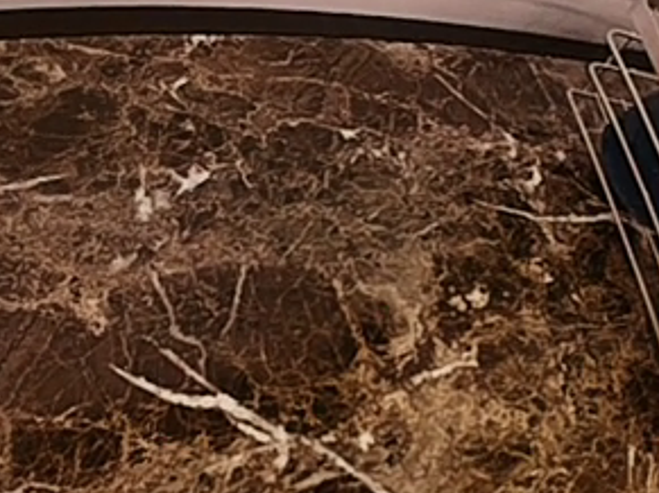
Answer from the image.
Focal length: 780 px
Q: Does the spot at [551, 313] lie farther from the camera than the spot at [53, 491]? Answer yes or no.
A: Yes.
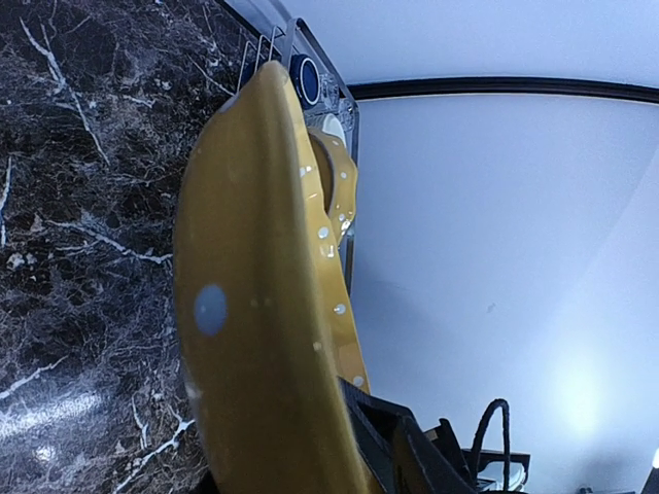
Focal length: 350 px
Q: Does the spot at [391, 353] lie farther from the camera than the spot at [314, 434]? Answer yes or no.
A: Yes.
